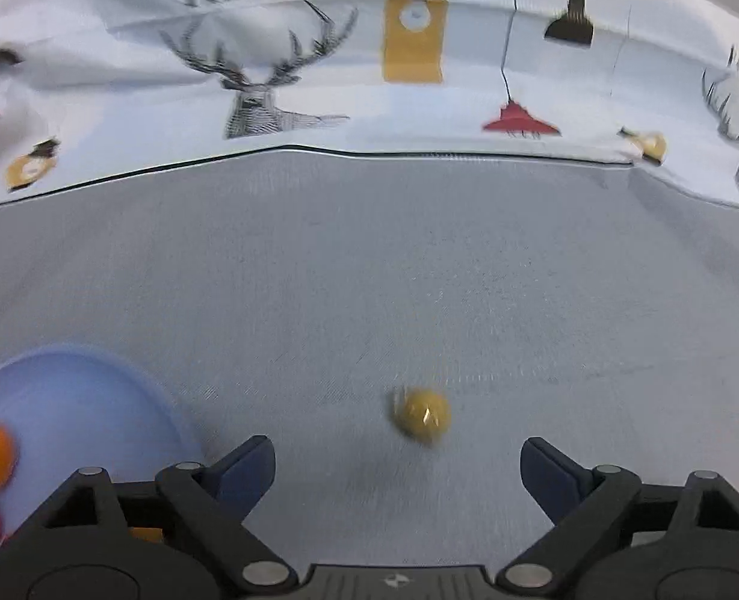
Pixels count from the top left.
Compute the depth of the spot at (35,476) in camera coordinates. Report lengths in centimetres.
17.9 centimetres
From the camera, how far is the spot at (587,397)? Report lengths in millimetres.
241 millimetres
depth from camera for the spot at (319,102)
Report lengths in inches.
15.2 inches
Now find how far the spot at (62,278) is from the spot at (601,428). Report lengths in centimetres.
36.3 centimetres
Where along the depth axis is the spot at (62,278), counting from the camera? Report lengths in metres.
0.259 metres
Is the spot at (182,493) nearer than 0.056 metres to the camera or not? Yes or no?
No
